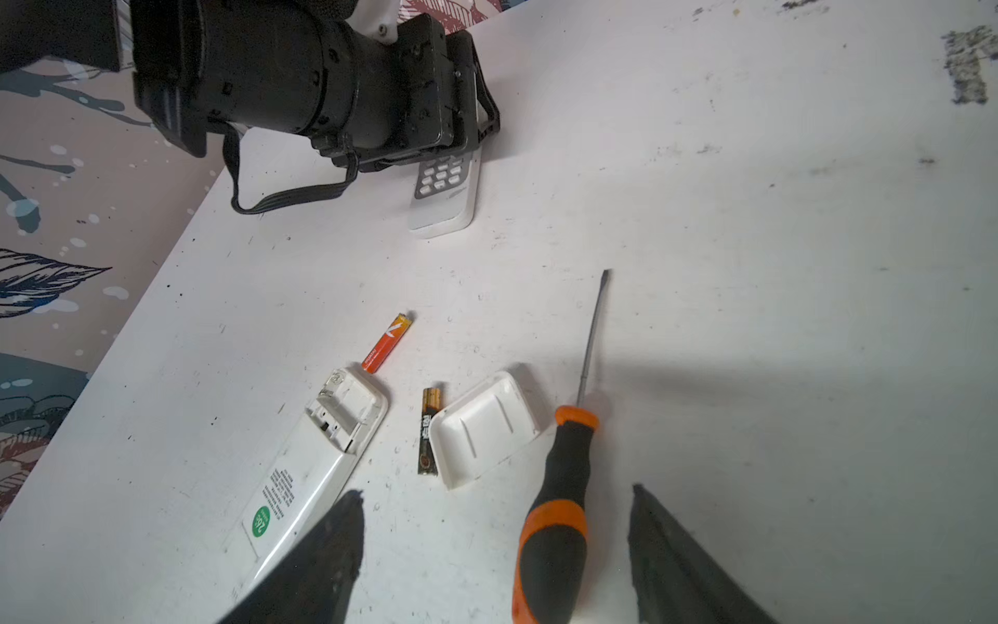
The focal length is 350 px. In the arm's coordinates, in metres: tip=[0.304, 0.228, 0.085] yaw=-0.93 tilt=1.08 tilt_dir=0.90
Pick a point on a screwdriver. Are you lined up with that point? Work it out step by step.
Screwdriver: at (556, 519)
Spot straight below the gripper: (552, 515)
Gap right in the image ≈ 0.002 m
Gap up in the image ≈ -0.001 m
Image right, in the arm's axes = (cos(yaw), sin(yaw)) = (cos(-0.93), sin(-0.93)) = (0.598, -0.802)
Image up, in the arm's axes = (-sin(yaw), cos(yaw)) = (0.802, 0.598)
Move = gap right × image right + gap up × image up = 0.002 × (0.598, -0.802) + (-0.001) × (0.802, 0.598) = (0.000, -0.002) m
Target = tip + move = (0.304, 0.228) + (0.000, -0.002) = (0.304, 0.226) m
Distance to move = √(0.000² + (-0.002)²) = 0.002 m
Lined up (within 0.02 m)? 0.002 < 0.02, so yes
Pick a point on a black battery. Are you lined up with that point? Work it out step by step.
Black battery: at (428, 432)
Spot straight below the gripper: (552, 515)
Gap right in the image ≈ -0.070 m
Gap up in the image ≈ 0.040 m
Image right, in the arm's axes = (cos(yaw), sin(yaw)) = (cos(-0.93), sin(-0.93)) = (0.598, -0.802)
Image up, in the arm's axes = (-sin(yaw), cos(yaw)) = (0.802, 0.598)
Move = gap right × image right + gap up × image up = -0.070 × (0.598, -0.802) + 0.040 × (0.802, 0.598) = (-0.010, 0.080) m
Target = tip + move = (0.304, 0.228) + (-0.010, 0.080) = (0.294, 0.308) m
Distance to move = √((-0.010)² + 0.080²) = 0.081 m
Lined up (within 0.02 m)? 0.081 ≥ 0.02, so no
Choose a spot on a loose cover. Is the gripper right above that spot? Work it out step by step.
Loose cover: at (484, 427)
Spot straight below the gripper: (552, 515)
Gap right in the image ≈ -0.040 m
Gap up in the image ≈ 0.041 m
Image right, in the arm's axes = (cos(yaw), sin(yaw)) = (cos(-0.93), sin(-0.93)) = (0.598, -0.802)
Image up, in the arm's axes = (-sin(yaw), cos(yaw)) = (0.802, 0.598)
Move = gap right × image right + gap up × image up = -0.040 × (0.598, -0.802) + 0.041 × (0.802, 0.598) = (0.009, 0.057) m
Target = tip + move = (0.304, 0.228) + (0.009, 0.057) = (0.313, 0.285) m
Distance to move = √(0.009² + 0.057²) = 0.058 m
Lined up (within 0.02 m)? 0.058 ≥ 0.02, so no
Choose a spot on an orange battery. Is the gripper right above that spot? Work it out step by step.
Orange battery: at (386, 343)
Spot straight below the gripper: (552, 515)
Gap right in the image ≈ -0.111 m
Gap up in the image ≈ 0.098 m
Image right, in the arm's axes = (cos(yaw), sin(yaw)) = (cos(-0.93), sin(-0.93)) = (0.598, -0.802)
Image up, in the arm's axes = (-sin(yaw), cos(yaw)) = (0.802, 0.598)
Move = gap right × image right + gap up × image up = -0.111 × (0.598, -0.802) + 0.098 × (0.802, 0.598) = (0.012, 0.148) m
Target = tip + move = (0.304, 0.228) + (0.012, 0.148) = (0.316, 0.376) m
Distance to move = √(0.012² + 0.148²) = 0.148 m
Lined up (within 0.02 m)? 0.148 ≥ 0.02, so no
